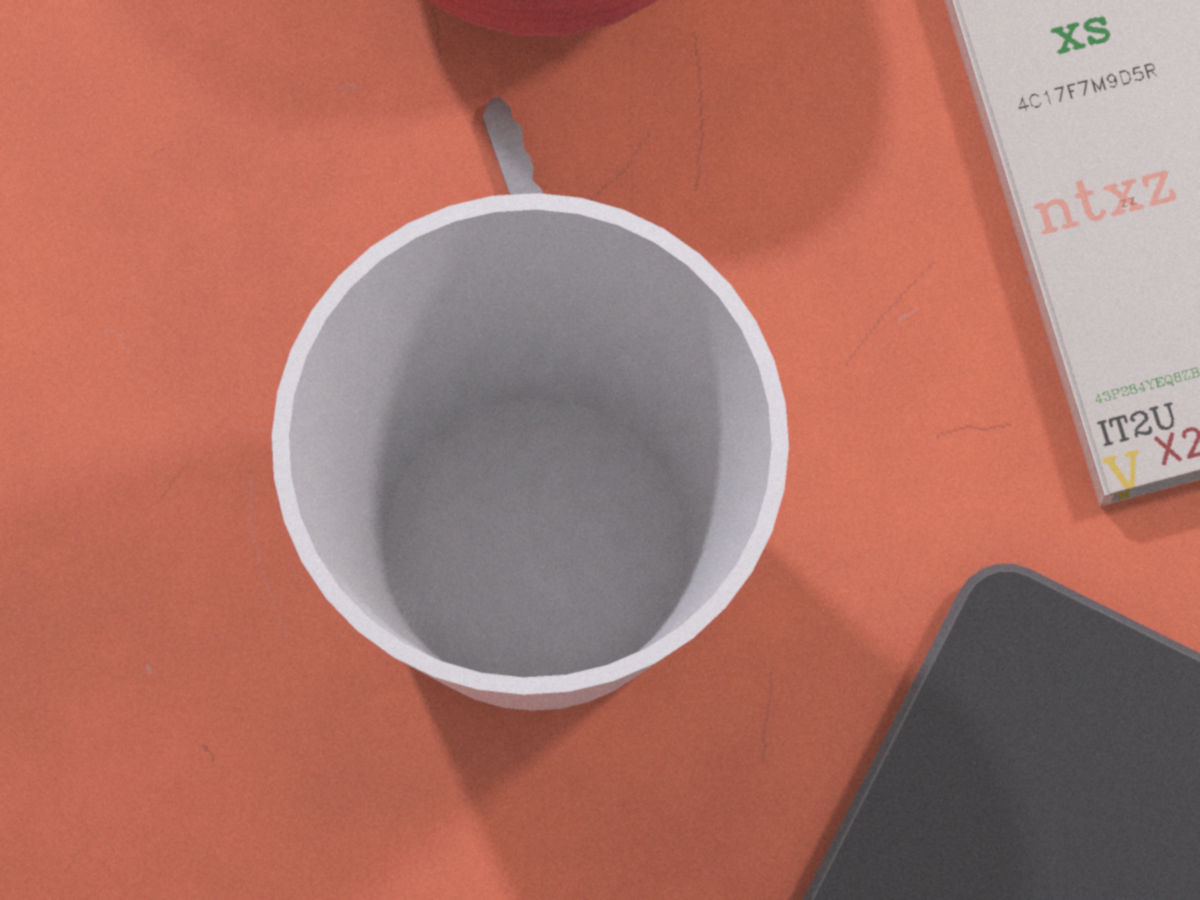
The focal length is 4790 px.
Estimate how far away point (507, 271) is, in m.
0.879
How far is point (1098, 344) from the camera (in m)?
0.928
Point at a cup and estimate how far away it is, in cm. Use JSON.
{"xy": [530, 447], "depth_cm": 92.9}
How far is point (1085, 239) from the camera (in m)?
0.934
